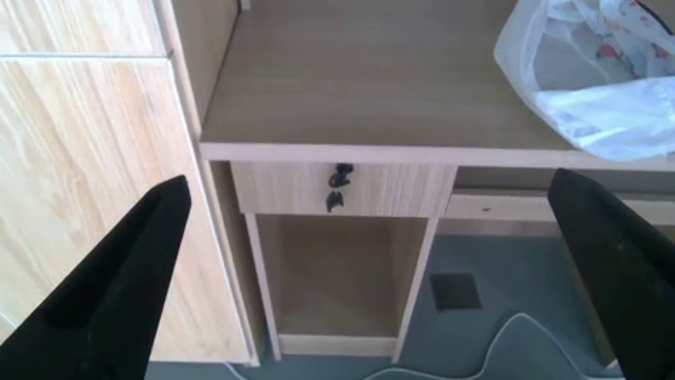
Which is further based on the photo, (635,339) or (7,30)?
(7,30)

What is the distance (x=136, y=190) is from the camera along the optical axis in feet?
1.965

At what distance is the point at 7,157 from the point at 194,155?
0.750 ft

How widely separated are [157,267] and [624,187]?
692 mm

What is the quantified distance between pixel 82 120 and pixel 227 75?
198 mm

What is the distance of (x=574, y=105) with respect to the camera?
506 mm

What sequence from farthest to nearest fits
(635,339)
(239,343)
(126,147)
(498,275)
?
1. (498,275)
2. (239,343)
3. (126,147)
4. (635,339)

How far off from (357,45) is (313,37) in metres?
0.068

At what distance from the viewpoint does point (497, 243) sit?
4.165 feet

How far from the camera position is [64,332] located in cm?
7.9

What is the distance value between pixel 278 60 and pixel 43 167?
1.096ft

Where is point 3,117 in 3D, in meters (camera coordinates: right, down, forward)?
(-0.373, -0.080, 0.512)

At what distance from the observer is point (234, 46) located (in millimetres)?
684

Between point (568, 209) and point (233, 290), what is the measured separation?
71.5 centimetres

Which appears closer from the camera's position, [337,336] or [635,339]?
[635,339]

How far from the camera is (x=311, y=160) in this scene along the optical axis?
1.843ft

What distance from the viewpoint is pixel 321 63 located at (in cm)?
66.3

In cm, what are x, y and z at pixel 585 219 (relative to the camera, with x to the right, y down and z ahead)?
(5.9, 0.7, 11.3)

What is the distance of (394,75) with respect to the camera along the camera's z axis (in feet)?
2.133

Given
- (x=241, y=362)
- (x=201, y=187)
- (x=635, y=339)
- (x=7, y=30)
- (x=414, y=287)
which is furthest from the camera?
(x=241, y=362)

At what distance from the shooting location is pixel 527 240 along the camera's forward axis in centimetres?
127.7

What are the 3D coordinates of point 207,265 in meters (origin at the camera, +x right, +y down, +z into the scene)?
(-0.202, 0.117, 0.718)
